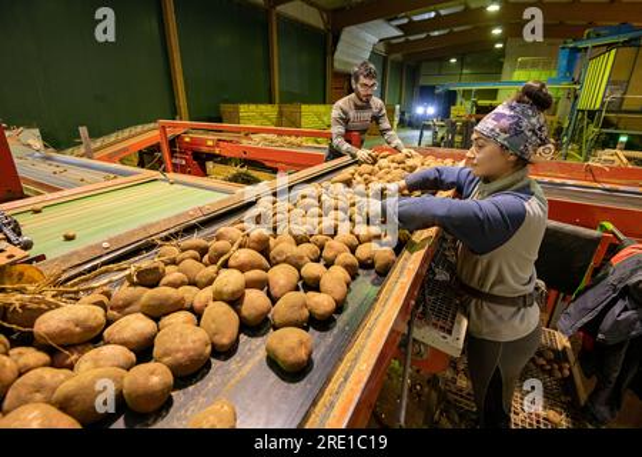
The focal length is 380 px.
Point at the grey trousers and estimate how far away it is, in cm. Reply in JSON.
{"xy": [498, 374], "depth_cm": 198.2}
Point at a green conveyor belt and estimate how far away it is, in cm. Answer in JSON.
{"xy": [109, 213], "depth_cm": 224.4}
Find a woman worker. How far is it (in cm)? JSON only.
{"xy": [492, 242], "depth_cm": 155.3}
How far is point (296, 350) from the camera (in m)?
1.112
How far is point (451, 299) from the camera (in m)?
1.911
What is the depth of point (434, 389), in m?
2.565
